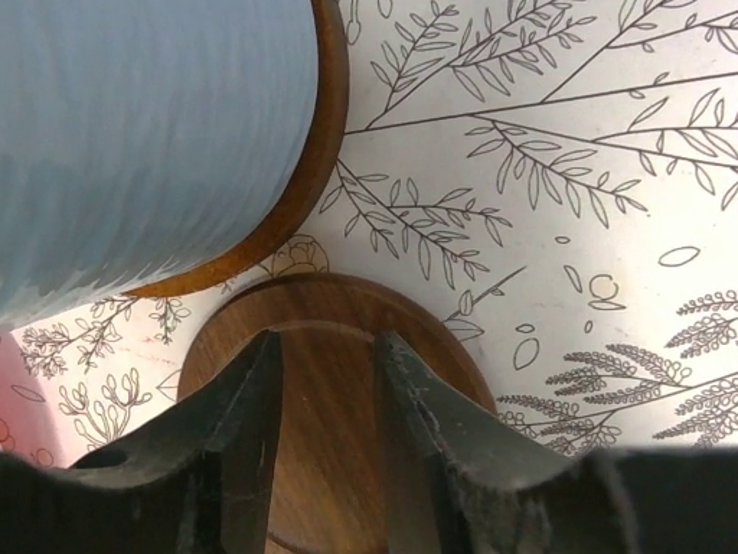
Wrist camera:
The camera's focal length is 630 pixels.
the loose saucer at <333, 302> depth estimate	15.7 cm
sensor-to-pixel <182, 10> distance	9.0 cm
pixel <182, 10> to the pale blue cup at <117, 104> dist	2.0 cm
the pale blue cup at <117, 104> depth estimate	8.0 cm
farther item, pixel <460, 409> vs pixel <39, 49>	Pixel <460, 409>
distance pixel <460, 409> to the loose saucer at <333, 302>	6.7 cm
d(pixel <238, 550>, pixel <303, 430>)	8.3 cm
